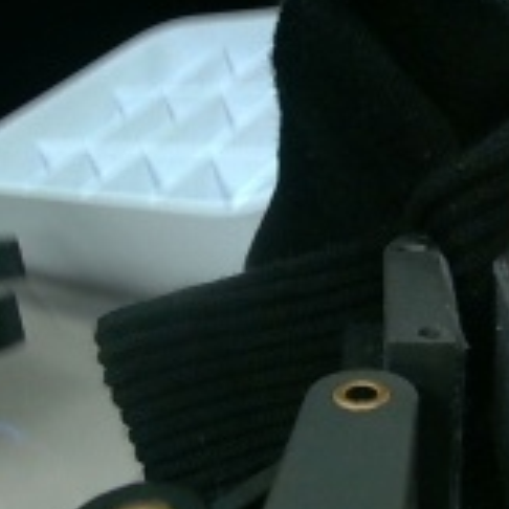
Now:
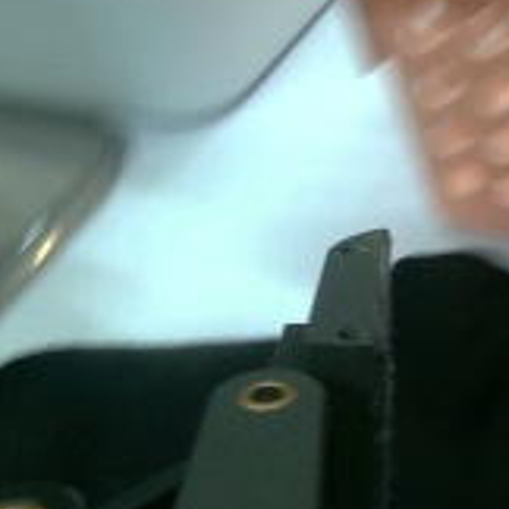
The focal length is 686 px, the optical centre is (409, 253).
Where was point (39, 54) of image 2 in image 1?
[201, 274]
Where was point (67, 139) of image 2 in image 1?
hidden
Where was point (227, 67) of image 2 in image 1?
hidden
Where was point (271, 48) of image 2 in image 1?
hidden
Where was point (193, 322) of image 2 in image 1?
hidden
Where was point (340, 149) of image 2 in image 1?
hidden
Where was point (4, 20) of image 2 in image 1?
[180, 252]
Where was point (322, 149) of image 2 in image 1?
hidden
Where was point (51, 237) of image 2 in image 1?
hidden
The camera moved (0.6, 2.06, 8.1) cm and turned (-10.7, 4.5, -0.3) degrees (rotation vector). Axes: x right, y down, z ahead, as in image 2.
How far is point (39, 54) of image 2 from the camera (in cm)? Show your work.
Same point in image 1: (201, 274)
Lens distortion: small
Corrected for the turn = (201, 274) rotated by (10.7, -4.5, 0.3) degrees = (138, 142)
Shift in x = 138 - 39 = 99 px
Pixels from centre = 138 - 409 = -271 px
Depth = (focal length * move right - pixels from centre * move ahead) / shift = (686 * 0.6 - (-271) * 8.1) / 99 = (411.6 - (-2195.1)) / 99 = 2606.7 / 99 = 26.3 cm
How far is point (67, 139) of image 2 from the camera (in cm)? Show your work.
Same point in image 1: hidden, so can't triangulate
Depth ~ 26.6 cm
